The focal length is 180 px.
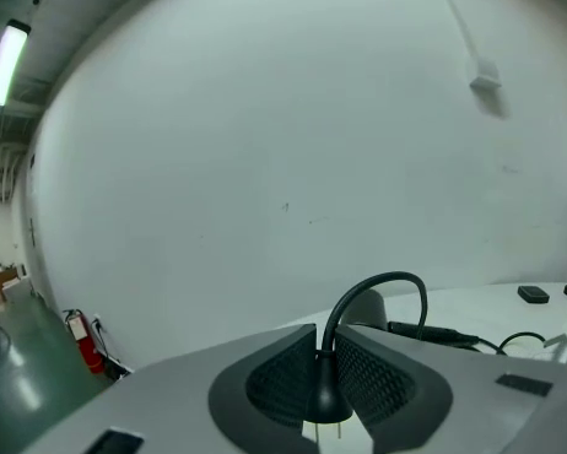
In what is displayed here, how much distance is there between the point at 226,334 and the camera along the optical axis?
530 millimetres

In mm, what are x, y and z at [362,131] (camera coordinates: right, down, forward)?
(165, -213, 357)

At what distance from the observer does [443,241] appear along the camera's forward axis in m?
0.326

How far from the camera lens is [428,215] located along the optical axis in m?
0.333

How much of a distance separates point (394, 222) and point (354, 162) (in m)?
0.162

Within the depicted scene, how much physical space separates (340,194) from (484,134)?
0.415 m

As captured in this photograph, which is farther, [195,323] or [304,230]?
[195,323]

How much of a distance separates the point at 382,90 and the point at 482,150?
294mm

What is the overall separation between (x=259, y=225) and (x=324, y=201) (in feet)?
0.534

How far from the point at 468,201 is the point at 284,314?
54.5cm

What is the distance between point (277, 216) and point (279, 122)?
0.727ft

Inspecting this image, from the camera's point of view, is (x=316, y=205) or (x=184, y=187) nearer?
(x=316, y=205)

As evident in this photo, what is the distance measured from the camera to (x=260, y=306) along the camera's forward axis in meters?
0.477

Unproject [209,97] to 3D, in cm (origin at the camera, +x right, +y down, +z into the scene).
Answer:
(-21.7, -35.0, 45.6)

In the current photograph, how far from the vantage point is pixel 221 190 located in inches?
18.41

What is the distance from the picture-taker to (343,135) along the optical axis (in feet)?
1.216

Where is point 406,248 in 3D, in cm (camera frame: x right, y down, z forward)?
(27.6, 4.8, 35.6)

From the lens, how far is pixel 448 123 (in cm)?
29.4

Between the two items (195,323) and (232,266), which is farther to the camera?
(195,323)

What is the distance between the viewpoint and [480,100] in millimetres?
253

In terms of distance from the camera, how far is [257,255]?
1.505 ft
